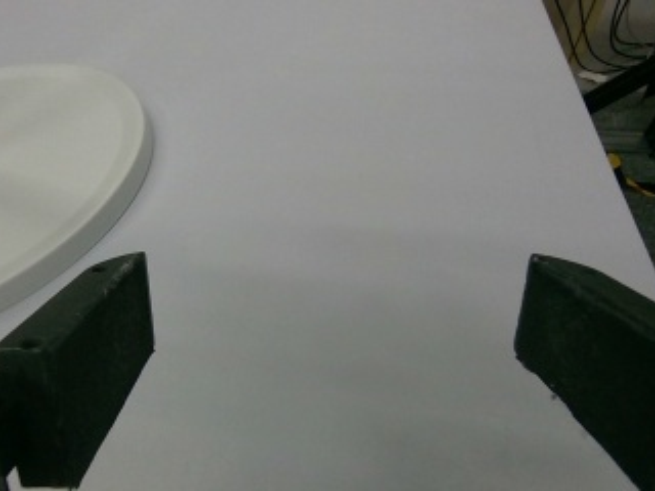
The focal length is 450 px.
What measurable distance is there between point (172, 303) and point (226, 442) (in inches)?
2.22

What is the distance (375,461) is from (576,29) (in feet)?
5.534

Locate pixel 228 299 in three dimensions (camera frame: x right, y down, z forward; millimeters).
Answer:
(-37, 20, 162)

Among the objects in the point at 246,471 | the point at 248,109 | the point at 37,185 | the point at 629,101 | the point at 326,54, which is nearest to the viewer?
the point at 246,471

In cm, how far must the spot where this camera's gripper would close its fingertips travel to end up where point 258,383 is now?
5.2

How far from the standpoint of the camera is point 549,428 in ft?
0.429

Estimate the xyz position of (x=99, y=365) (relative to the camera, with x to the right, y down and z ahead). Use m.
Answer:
(-0.037, 0.019, 0.069)

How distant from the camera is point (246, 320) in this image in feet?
0.513

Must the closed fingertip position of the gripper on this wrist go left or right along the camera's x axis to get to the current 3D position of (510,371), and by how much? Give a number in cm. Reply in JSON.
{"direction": "right", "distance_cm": 5.6}

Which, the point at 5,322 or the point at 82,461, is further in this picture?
the point at 5,322

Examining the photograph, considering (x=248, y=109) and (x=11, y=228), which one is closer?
(x=11, y=228)

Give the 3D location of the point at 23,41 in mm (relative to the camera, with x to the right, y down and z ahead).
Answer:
(-227, -153, 314)

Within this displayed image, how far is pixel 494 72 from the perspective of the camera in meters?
0.262

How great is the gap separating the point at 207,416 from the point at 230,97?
0.187 meters

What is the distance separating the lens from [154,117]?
246 millimetres

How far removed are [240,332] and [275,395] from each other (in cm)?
2.7

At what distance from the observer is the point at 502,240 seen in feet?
0.582

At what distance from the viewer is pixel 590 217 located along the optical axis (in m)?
0.184

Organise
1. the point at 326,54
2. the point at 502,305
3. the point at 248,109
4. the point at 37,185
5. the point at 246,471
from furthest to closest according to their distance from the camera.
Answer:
the point at 326,54
the point at 248,109
the point at 37,185
the point at 502,305
the point at 246,471

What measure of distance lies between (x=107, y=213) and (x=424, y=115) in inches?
6.43

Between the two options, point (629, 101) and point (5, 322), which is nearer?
point (5, 322)

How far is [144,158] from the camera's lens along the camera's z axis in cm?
21.4

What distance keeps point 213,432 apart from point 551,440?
9.6 centimetres

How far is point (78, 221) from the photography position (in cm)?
17.9

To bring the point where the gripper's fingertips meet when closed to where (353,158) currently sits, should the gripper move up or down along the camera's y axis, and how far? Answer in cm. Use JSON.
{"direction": "up", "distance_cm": 4.8}

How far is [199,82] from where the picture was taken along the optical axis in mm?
268

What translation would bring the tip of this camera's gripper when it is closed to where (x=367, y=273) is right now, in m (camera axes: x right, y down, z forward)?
(0.014, 0.004, 0.056)
